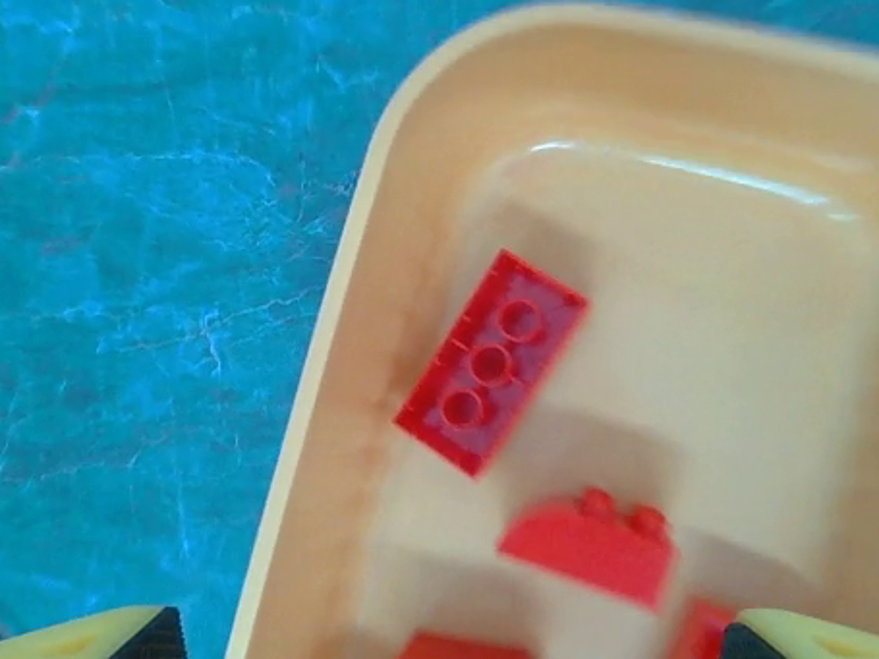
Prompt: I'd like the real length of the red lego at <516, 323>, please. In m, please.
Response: 0.063 m.

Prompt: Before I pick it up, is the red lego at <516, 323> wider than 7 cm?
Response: No.

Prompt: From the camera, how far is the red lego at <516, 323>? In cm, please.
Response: 23.2 cm.

